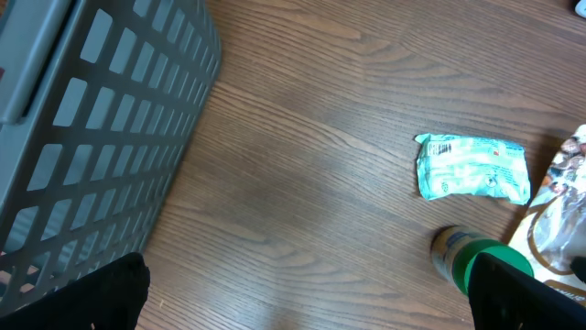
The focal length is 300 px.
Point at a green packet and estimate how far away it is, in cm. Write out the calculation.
Position in the image: (467, 164)
Edge pixels: (471, 194), (474, 137)
Size in pixels = √((474 - 471)² + (194 - 137)²) = 57 px
Actual size ≈ 6.6 cm
Depth = focal length × actual size / size in pixels = 300 × 6.6 / 57 = 34.7 cm
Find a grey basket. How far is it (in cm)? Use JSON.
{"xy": [108, 95], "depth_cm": 17.5}
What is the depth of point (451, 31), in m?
0.363
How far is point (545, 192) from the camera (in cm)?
34.4
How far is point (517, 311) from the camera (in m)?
0.073
